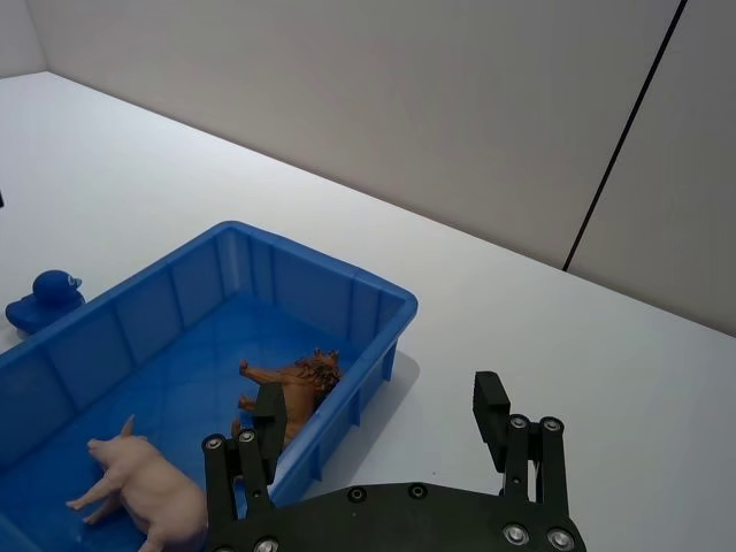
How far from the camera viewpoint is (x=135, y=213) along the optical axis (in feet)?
1.649

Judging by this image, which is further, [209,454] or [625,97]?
[625,97]

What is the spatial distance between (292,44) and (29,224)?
0.354 metres

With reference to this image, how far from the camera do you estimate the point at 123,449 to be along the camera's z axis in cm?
25.1

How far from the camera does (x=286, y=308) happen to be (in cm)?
38.6

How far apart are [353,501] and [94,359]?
253mm

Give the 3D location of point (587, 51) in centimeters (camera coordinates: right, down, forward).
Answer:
(18.9, -19.2, 38.2)

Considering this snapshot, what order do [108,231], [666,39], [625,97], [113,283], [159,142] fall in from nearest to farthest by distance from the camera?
[666,39], [625,97], [113,283], [108,231], [159,142]

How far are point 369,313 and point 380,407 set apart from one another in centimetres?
6.9

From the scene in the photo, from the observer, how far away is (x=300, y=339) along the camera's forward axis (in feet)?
1.209

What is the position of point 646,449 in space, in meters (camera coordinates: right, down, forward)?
(0.201, 0.123, 0.320)

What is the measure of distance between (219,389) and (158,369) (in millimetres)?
49

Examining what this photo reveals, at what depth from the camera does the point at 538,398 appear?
349mm

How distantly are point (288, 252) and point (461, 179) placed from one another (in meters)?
0.247

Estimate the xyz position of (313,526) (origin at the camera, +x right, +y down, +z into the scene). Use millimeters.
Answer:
(-12, 58, 104)

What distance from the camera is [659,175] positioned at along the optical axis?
15.60 inches

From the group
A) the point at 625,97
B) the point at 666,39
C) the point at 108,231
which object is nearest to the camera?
the point at 666,39

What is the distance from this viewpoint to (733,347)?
40.9 centimetres

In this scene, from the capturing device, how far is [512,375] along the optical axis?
364 mm

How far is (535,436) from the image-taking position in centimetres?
14.8

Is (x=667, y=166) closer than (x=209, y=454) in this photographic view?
No

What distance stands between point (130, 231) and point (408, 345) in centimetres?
31.8

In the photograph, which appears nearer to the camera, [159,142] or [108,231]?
[108,231]
